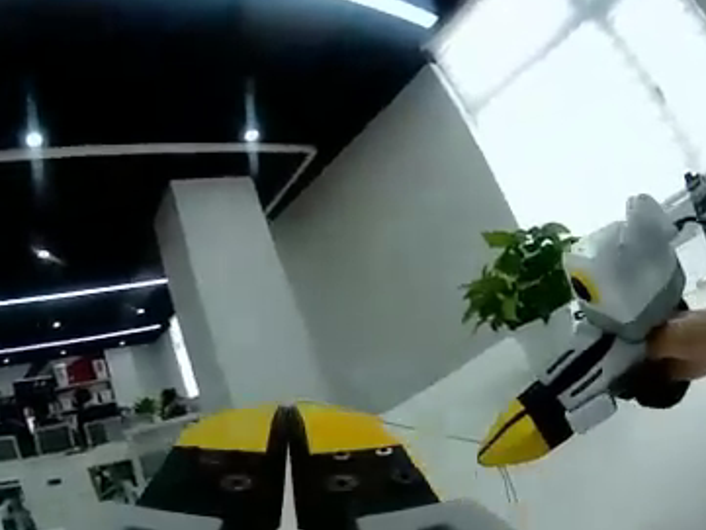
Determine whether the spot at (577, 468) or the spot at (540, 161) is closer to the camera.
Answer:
spot at (577, 468)
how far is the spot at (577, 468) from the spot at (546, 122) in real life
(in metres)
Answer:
2.29
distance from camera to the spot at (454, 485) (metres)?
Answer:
0.52
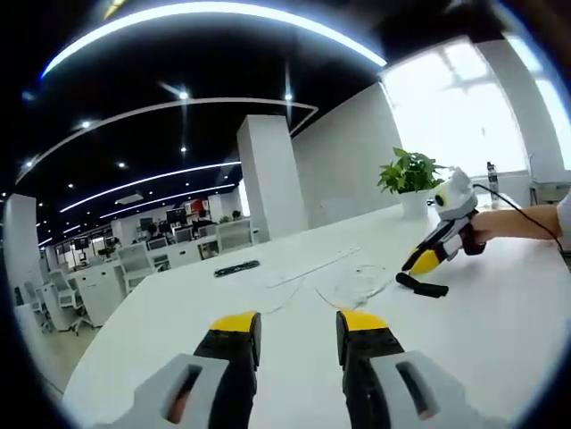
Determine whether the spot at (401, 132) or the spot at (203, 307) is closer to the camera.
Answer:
spot at (203, 307)
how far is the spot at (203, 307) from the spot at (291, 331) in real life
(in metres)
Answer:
0.22
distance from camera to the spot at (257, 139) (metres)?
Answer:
2.67
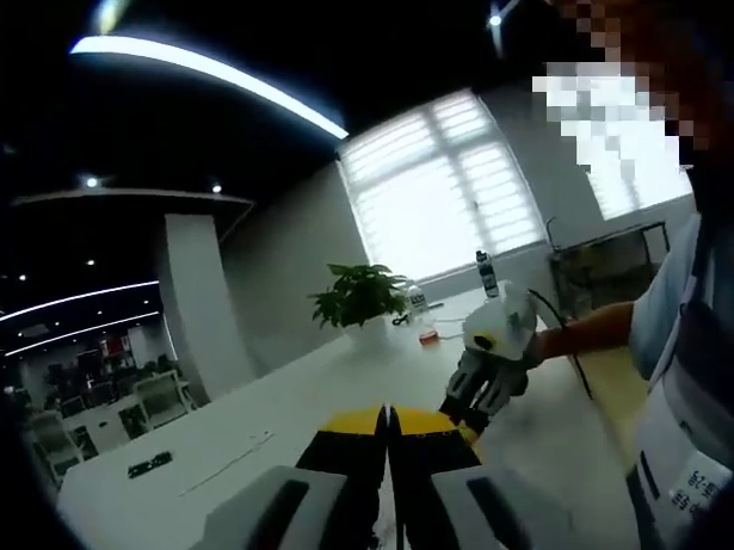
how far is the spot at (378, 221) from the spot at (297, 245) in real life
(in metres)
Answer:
1.01
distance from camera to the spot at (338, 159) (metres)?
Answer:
2.56
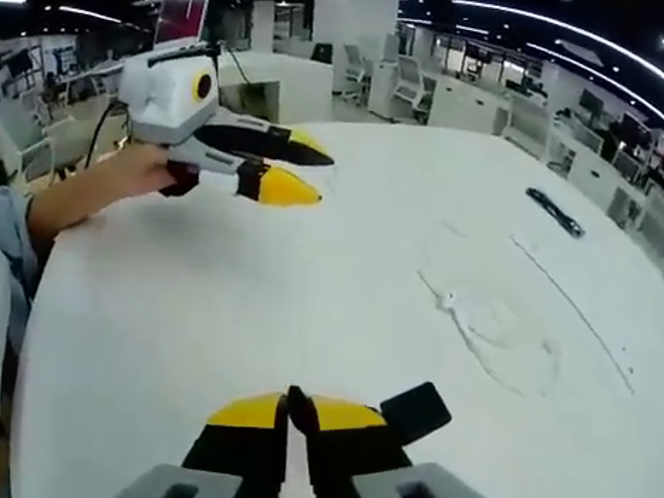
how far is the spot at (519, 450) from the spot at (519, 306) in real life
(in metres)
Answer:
0.15
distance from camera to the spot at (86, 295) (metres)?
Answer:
0.20
